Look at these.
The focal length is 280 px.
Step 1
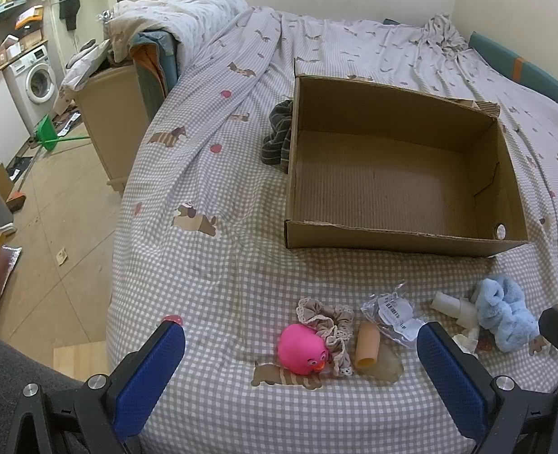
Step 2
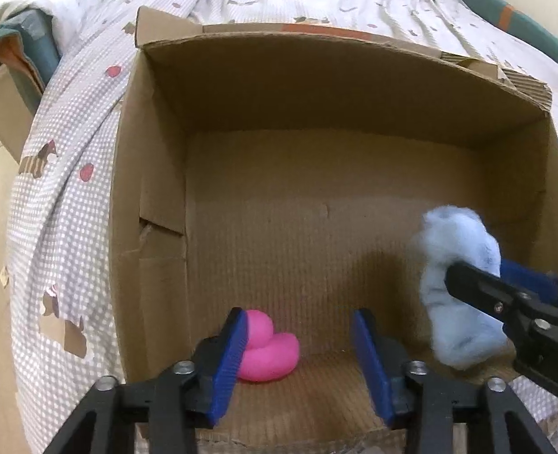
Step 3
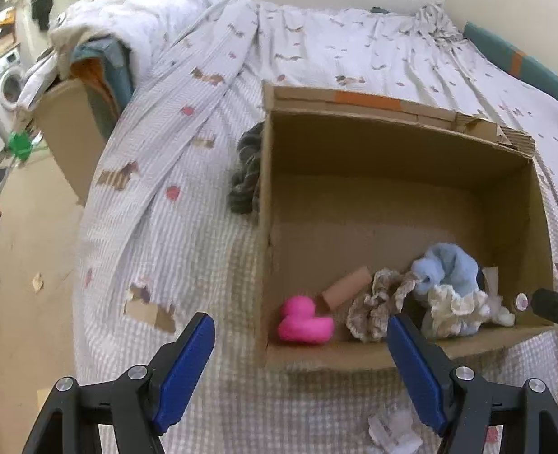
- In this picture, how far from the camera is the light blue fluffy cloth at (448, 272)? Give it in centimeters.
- Maybe 23.2 centimeters.
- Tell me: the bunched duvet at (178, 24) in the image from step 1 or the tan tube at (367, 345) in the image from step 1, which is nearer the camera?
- The tan tube is closer.
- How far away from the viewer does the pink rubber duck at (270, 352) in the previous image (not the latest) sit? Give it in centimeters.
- It's about 15.8 centimeters away.
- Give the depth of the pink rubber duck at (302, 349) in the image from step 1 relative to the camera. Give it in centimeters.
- About 21.4 centimeters.
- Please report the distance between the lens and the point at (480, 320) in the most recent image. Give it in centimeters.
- The depth is 18.6 centimeters.
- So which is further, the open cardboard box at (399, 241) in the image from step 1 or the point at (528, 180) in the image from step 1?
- Looks like the point at (528, 180) in the image from step 1.
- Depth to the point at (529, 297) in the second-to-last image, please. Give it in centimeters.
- It's roughly 7.9 centimeters from the lens.
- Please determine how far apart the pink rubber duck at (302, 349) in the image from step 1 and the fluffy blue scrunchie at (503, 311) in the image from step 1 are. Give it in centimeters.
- They're about 20.8 centimeters apart.
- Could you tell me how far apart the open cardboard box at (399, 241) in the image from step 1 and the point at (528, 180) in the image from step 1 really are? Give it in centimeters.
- Roughly 42.4 centimeters.
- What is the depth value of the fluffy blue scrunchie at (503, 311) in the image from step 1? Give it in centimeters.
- 20.4 centimeters, roughly.
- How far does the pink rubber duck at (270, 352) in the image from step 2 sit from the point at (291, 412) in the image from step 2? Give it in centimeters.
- Best guess: 4.6 centimeters.
